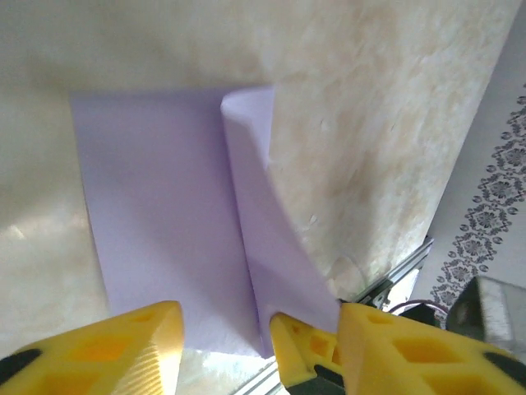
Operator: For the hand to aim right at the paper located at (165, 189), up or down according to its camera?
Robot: Up.
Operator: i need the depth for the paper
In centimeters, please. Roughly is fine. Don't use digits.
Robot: Fourteen centimetres.
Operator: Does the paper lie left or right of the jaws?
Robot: Left.
